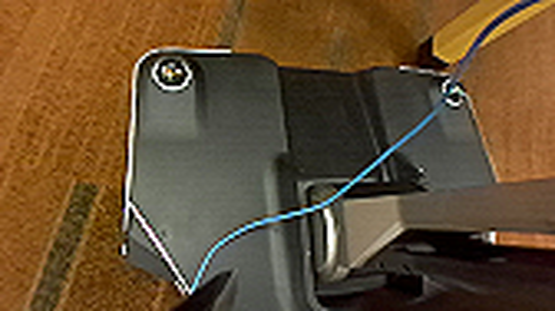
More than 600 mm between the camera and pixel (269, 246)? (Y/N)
N
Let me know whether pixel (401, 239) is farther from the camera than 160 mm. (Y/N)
Y
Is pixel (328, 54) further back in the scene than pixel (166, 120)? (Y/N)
Y
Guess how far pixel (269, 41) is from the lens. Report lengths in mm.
about 855 mm
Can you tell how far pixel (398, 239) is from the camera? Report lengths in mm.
about 344 mm
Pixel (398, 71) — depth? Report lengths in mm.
about 594 mm
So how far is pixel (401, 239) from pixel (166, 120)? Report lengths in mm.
about 351 mm
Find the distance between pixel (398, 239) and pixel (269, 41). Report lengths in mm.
about 682 mm
